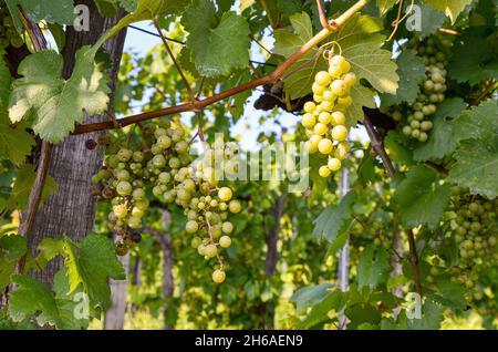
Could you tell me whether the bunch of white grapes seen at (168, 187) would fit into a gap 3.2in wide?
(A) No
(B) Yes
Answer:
A
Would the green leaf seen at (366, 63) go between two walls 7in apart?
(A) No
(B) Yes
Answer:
B
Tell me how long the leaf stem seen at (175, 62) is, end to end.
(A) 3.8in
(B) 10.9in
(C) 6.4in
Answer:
A
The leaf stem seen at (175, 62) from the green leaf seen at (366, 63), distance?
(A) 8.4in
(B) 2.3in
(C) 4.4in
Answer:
A
